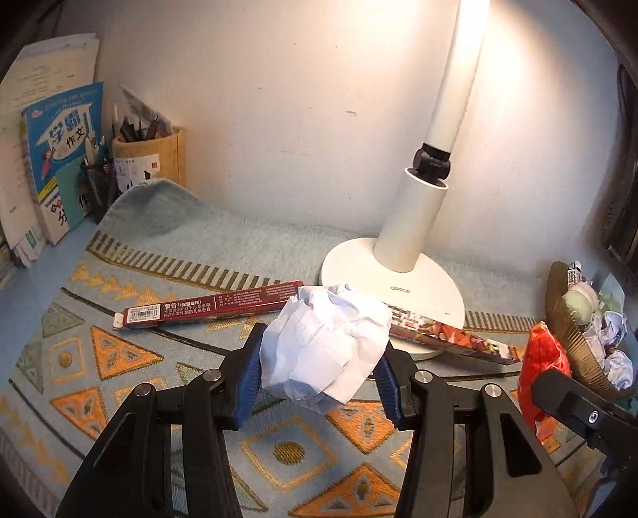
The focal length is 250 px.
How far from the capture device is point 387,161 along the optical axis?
23.8 cm

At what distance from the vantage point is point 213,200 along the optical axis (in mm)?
285

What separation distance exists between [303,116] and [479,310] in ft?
0.974

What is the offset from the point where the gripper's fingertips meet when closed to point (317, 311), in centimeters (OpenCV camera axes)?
(0.0, -1.8, -4.0)

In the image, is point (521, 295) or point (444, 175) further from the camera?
point (521, 295)

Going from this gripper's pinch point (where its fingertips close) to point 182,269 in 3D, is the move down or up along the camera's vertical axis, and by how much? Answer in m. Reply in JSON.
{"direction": "up", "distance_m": 0.032}

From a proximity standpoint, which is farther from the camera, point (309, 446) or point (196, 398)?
point (309, 446)

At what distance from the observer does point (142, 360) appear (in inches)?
5.40

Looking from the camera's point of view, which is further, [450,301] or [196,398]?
[450,301]

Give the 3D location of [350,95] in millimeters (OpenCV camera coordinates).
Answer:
(33, -169, 198)

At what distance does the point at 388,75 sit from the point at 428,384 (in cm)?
25.2

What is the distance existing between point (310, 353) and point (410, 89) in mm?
247

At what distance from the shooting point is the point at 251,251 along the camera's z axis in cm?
25.0

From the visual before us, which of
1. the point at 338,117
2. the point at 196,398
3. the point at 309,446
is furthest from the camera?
the point at 338,117

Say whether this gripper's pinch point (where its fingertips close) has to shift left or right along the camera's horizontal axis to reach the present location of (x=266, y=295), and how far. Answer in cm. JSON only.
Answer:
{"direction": "left", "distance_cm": 4.0}

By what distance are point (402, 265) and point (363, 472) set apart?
19.1 centimetres

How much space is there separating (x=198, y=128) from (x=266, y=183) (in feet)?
0.357

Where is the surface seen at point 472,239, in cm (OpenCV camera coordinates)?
(20.7, -3.6, 27.9)

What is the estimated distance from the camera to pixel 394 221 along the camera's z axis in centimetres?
22.0

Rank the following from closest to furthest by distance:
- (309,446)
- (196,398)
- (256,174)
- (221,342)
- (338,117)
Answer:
(196,398) < (309,446) < (221,342) < (338,117) < (256,174)

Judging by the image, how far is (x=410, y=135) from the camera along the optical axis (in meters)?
0.214

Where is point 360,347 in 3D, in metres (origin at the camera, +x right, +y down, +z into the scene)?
(0.016, 0.030, 0.085)

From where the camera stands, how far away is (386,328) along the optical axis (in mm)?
91

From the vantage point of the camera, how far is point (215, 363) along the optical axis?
6.12 inches

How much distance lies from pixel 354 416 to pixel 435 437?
0.111 meters

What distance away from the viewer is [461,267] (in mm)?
300

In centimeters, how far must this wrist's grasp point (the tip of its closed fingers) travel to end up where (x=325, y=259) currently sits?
11.8
